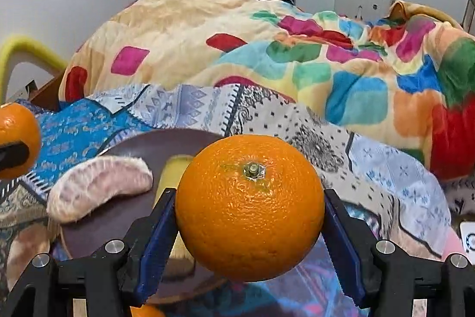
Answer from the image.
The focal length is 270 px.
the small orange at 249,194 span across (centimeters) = 6
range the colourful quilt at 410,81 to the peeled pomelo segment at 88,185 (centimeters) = 62
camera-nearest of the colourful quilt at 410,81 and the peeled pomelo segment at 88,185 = peeled pomelo segment
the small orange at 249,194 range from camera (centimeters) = 9
